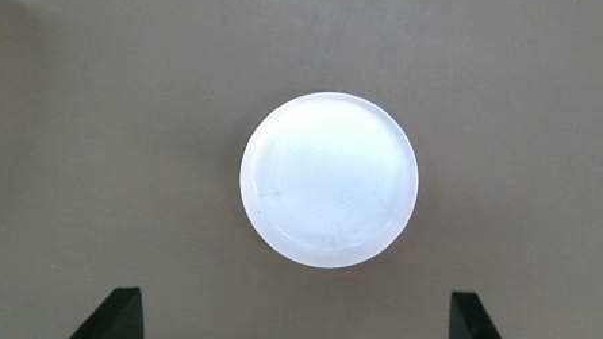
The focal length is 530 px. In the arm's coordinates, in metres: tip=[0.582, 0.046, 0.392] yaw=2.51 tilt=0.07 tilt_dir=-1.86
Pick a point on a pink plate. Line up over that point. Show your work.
Pink plate: at (329, 180)
Spot straight below the gripper: (331, 153)
Gap right in the image ≈ -0.002 m
Gap up in the image ≈ -0.029 m
Image right, in the arm's axes = (cos(yaw), sin(yaw)) = (cos(2.51), sin(2.51)) = (-0.807, 0.590)
Image up, in the arm's axes = (-sin(yaw), cos(yaw)) = (-0.590, -0.807)
Move = gap right * image right + gap up * image up = -0.002 * (-0.807, 0.590) + (-0.029) * (-0.590, -0.807) = (0.019, 0.022) m
Goal = tip + move = (0.582, 0.046) + (0.019, 0.022) = (0.601, 0.068) m
Length of the move = sqrt(0.019^2 + 0.022^2) = 0.029 m
Lined up before the move (within 0.02 m)? 0.029 >= 0.02, so no
